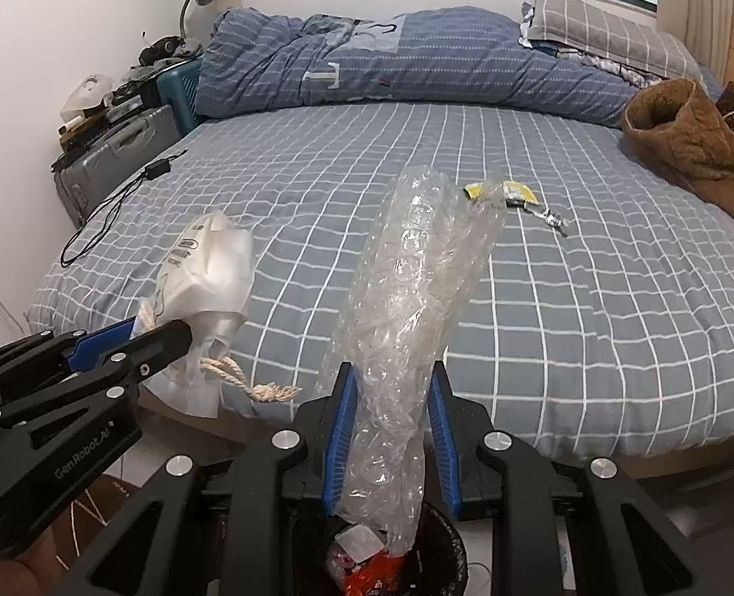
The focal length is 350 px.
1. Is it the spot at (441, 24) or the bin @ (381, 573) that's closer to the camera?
The bin @ (381, 573).
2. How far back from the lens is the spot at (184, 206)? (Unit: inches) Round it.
24 in.
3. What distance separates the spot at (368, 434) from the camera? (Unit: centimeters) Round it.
10 cm.
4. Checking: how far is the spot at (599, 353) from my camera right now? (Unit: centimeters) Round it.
30 cm.
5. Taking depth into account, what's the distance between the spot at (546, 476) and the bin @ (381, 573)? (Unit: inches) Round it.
25 in.
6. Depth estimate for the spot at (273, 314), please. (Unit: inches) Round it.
15 in.
